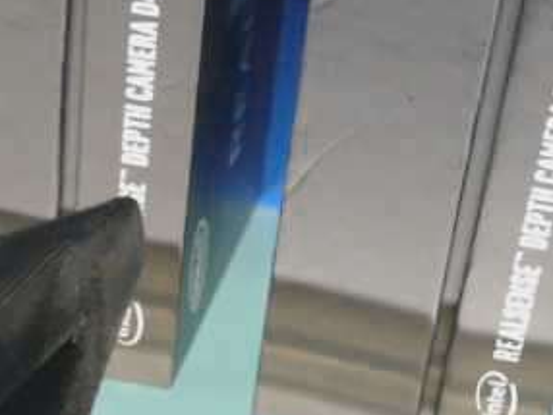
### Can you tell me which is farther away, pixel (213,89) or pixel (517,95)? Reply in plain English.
Between pixel (213,89) and pixel (517,95), the more distant from the lens is pixel (213,89).

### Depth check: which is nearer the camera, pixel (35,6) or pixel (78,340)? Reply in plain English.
In the comparison between pixel (35,6) and pixel (78,340), the closer to the camera is pixel (78,340).

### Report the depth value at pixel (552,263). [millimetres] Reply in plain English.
Along the camera's viewing axis, pixel (552,263) is 214 millimeters out.

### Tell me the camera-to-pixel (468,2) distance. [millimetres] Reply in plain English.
The depth of pixel (468,2) is 197 millimeters.

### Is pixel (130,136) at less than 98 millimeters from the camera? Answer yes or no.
No.

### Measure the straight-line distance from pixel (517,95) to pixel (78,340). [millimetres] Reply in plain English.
The distance of pixel (517,95) from pixel (78,340) is about 96 millimeters.

